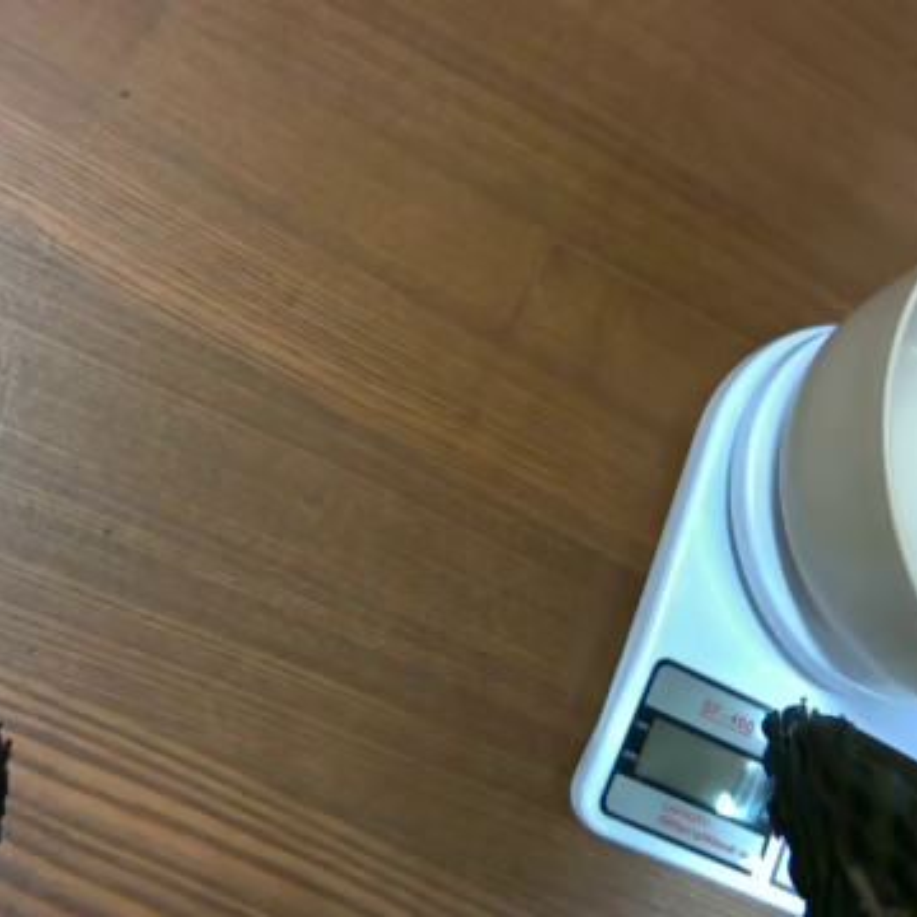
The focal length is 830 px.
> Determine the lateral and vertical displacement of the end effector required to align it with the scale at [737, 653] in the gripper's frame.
Move 115 millimeters right and 114 millimeters down.
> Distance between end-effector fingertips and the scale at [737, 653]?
Something like 226 millimeters.
